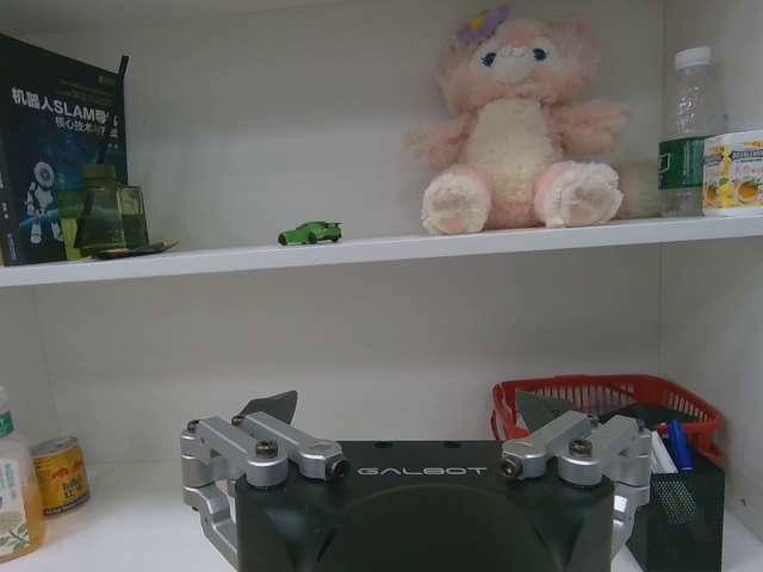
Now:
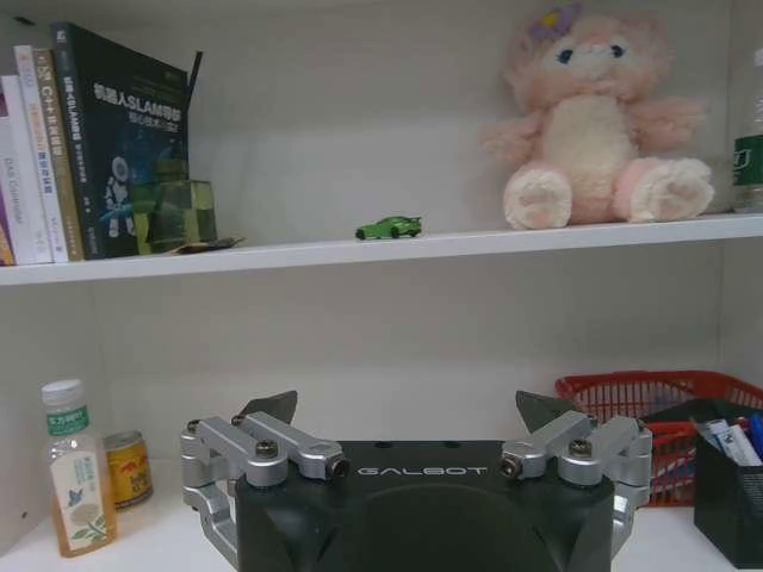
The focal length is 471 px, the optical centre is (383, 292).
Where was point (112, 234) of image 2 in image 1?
[34, 240]
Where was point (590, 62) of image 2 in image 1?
[512, 65]
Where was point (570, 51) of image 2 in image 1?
[494, 54]
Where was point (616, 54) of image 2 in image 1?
[538, 57]
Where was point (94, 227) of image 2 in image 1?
[14, 232]
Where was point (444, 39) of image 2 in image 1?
[378, 42]
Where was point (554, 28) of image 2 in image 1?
[481, 30]
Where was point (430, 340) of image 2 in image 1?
[371, 344]
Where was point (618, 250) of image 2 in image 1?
[556, 254]
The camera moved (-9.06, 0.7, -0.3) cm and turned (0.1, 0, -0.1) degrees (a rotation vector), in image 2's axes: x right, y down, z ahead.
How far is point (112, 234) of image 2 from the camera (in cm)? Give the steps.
Match in image 1: (34, 240)
Lens distortion: small
Without the rotation = (34, 240) rotated by (-0.1, 0, 0.1) degrees = (34, 240)
Parallax in x = 34 - 112 = -78 px
Pixels from centre = 34 - 383 = -349 px
Depth = (focal length · move right - pixels from centre · move ahead) / parallax = (471 · (-9.06) - (-349) · (-0.3)) / (-78) = (-4267.26 - 104.7) / (-78) = -4371.96 / (-78) = 56.1 cm
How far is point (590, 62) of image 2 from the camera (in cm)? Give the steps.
Match in image 1: (512, 65)
Lens distortion: small
Without the rotation = (512, 65) rotated by (-0.1, 0, 0.1) degrees = (512, 66)
Parallax in x = 512 - 590 = -78 px
Pixels from centre = 512 - 383 = 129 px
Depth = (focal length · move right - pixels from centre · move ahead) / parallax = (471 · (-9.06) - 129 · (-0.3)) / (-78) = (-4267.26 - (-38.7)) / (-78) = -4228.56 / (-78) = 54.2 cm
